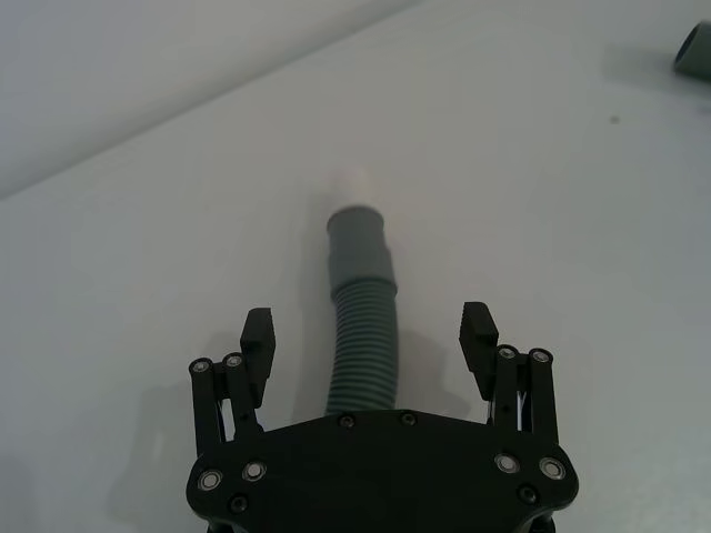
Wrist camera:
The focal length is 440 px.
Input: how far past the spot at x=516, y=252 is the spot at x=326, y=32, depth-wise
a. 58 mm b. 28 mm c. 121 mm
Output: c
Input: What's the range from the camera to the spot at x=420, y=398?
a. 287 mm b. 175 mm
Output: b
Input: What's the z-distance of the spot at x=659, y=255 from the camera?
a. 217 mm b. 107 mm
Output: a
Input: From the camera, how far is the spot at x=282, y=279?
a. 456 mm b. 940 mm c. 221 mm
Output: c
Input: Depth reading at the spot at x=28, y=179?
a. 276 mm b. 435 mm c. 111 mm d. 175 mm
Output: a
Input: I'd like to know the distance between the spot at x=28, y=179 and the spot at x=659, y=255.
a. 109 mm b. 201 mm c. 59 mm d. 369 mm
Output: d
